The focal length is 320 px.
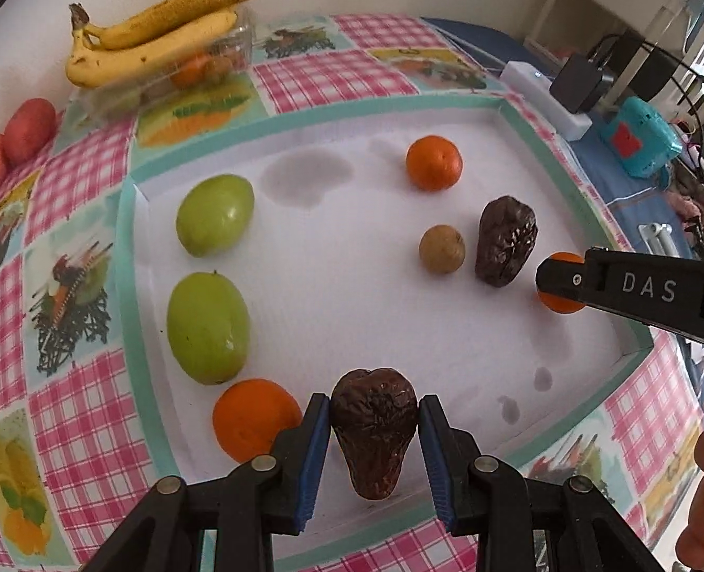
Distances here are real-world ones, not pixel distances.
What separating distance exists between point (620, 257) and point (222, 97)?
0.940ft

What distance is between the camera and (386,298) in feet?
0.54

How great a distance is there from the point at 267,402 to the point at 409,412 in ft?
0.18

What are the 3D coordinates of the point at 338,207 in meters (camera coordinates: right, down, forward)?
(-0.008, -0.046, 0.184)

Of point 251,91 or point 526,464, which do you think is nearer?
point 526,464

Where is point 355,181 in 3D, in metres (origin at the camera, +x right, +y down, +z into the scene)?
(0.002, -0.065, 0.193)

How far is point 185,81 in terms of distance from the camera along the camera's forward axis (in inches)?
8.89

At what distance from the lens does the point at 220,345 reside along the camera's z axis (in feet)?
0.39

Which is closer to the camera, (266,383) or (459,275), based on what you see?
(266,383)

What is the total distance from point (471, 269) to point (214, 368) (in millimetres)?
143

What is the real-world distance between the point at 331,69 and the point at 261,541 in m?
0.32

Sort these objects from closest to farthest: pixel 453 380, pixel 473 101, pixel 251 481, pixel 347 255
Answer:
pixel 251 481 → pixel 453 380 → pixel 347 255 → pixel 473 101

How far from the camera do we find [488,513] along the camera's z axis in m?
0.05

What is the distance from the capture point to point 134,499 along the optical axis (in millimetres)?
113

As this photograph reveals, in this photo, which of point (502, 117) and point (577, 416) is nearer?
point (577, 416)

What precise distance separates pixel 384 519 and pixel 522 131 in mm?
274

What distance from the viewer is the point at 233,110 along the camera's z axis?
21.3 cm

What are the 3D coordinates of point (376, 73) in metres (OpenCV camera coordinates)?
(0.019, -0.196, 0.248)

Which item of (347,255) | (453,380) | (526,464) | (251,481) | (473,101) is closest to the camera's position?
(251,481)

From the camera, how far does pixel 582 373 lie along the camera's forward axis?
0.521 ft

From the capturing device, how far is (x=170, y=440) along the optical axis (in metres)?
0.12

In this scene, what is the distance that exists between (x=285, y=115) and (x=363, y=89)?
0.09m

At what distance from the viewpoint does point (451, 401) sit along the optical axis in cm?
14.7
